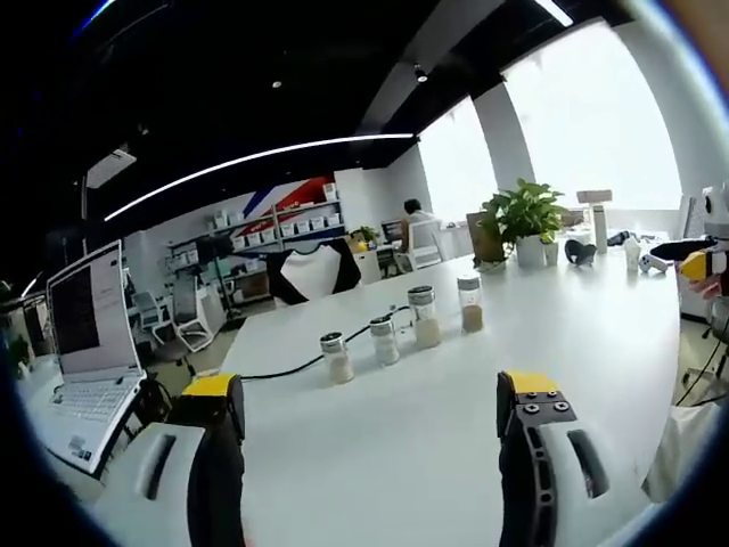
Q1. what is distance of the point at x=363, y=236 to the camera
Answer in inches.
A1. Roughly 131 in.

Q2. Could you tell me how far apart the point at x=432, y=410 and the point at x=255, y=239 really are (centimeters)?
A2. Roughly 506 cm.

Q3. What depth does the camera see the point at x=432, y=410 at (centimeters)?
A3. Roughly 29 cm.

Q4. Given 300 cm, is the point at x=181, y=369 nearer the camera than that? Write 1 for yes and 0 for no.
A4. 1

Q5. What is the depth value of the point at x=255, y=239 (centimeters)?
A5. Roughly 458 cm.

